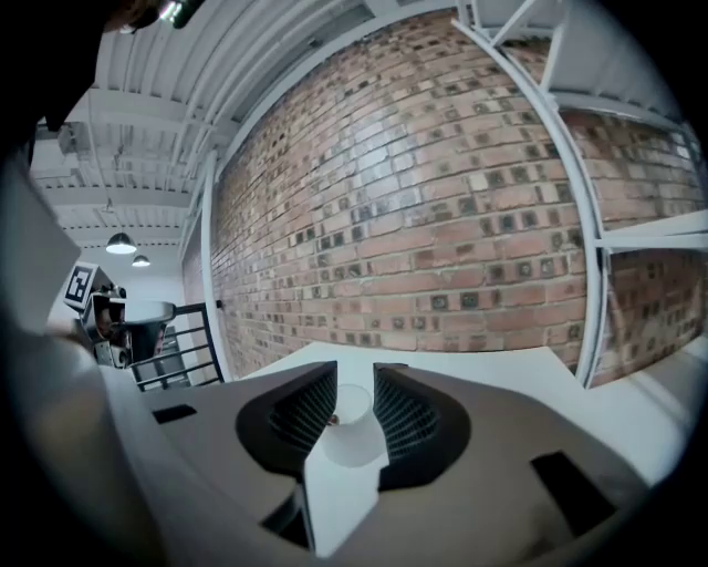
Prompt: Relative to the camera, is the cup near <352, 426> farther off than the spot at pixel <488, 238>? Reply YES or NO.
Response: NO

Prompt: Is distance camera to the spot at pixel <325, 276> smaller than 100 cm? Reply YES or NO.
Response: YES

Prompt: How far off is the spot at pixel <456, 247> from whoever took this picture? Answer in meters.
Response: Roughly 0.398 m.

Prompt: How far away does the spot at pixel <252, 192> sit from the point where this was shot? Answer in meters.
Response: Maybe 0.940 m.

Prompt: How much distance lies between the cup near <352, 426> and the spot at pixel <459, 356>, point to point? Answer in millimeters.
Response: About 377 mm apart.

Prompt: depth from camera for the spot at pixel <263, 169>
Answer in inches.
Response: Looks like 34.0 in.

